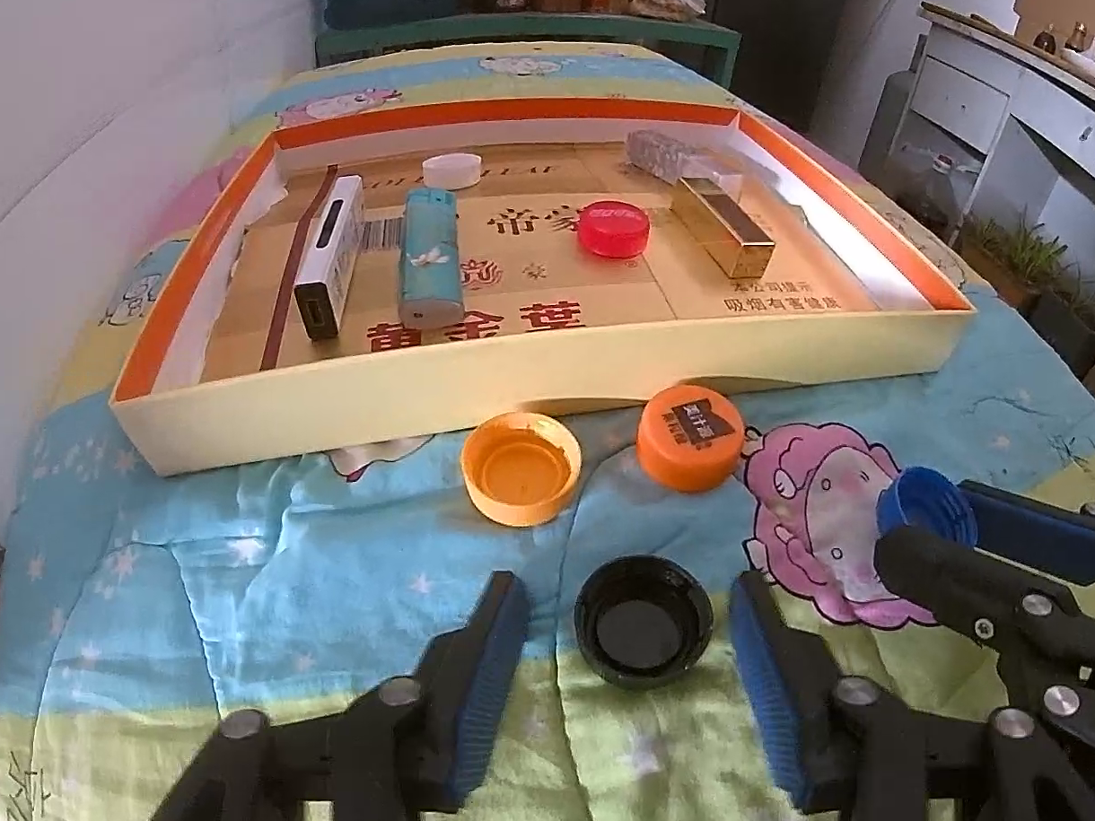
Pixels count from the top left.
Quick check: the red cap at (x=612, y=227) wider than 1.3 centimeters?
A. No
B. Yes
B
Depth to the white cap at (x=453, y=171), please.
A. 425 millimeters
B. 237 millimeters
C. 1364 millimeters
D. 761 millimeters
B
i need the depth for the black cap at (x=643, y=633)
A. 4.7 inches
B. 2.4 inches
A
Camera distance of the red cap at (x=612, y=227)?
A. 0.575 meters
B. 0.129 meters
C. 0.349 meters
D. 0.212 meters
D
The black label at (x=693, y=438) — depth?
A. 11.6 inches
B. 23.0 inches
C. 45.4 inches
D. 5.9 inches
D
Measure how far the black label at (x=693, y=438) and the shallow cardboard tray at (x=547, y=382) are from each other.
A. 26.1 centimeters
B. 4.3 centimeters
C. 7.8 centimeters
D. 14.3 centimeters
B
